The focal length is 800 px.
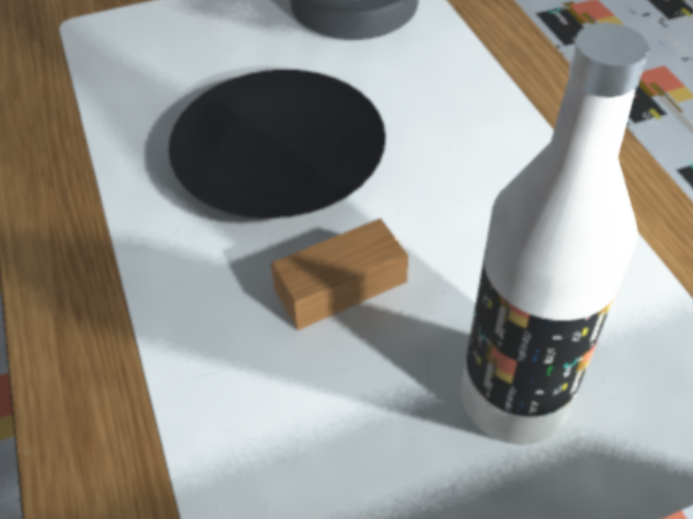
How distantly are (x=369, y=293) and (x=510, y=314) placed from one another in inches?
7.40

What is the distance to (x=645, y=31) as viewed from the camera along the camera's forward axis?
6.187 ft

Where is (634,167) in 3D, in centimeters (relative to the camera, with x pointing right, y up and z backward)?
(25.6, 8.1, -70.1)

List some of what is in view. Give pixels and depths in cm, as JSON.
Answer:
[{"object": "plate", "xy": [277, 143], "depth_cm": 72.3}, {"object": "block", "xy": [340, 272], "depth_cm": 59.0}, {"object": "bottle", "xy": [555, 251], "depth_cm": 39.1}]

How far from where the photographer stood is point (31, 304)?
625 mm

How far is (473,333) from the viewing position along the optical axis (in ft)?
1.636

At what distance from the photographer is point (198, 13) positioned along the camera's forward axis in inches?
33.79

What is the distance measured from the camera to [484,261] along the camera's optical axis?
44.7cm

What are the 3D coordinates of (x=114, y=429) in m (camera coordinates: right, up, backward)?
(-0.158, -0.116, -0.558)

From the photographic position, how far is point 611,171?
0.374 m

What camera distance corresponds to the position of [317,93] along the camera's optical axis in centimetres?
75.4

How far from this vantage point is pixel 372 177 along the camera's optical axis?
2.296 ft

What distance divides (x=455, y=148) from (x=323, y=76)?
0.149 m
